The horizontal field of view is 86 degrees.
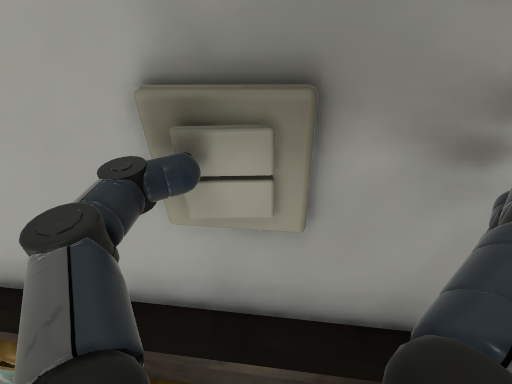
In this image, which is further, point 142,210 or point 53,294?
point 142,210

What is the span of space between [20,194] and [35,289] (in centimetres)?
17.8

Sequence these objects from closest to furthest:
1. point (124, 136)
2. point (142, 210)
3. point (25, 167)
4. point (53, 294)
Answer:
point (53, 294) < point (142, 210) < point (124, 136) < point (25, 167)

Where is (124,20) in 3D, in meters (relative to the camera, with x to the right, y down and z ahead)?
(-0.058, -0.076, 0.121)

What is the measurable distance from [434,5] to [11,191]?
0.265 metres

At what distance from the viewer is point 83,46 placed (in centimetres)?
13.0

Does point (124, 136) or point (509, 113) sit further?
point (124, 136)

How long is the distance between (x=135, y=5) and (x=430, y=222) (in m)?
0.187

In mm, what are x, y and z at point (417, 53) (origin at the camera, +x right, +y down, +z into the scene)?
(67, -57, 113)

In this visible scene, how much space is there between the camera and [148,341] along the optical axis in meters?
0.222

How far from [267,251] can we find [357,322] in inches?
4.19

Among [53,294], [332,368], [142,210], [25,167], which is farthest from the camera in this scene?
[332,368]

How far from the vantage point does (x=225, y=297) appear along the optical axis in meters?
0.233

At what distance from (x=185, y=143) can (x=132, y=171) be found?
0.107 ft

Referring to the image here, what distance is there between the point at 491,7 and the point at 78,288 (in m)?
0.160

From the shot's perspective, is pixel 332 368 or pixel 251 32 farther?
pixel 332 368

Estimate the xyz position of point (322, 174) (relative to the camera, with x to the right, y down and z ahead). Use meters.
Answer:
(0.037, -0.010, 0.152)

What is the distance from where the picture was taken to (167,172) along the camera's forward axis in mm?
110

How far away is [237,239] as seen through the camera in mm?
191

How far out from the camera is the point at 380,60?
0.383ft

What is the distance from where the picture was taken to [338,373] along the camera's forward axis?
7.82 inches

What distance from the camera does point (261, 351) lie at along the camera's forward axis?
0.699ft

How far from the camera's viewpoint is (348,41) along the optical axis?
0.375 ft
